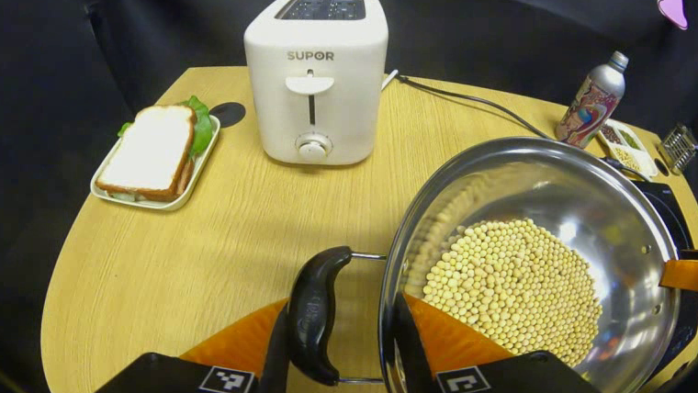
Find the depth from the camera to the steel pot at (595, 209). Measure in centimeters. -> 19.7
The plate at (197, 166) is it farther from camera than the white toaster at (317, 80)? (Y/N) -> Y
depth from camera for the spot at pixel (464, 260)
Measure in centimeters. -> 20.8
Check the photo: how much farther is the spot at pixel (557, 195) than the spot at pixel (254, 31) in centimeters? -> 2.8
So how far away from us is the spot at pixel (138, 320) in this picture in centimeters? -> 17.6
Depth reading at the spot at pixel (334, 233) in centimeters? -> 24.8
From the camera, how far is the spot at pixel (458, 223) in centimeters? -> 21.5
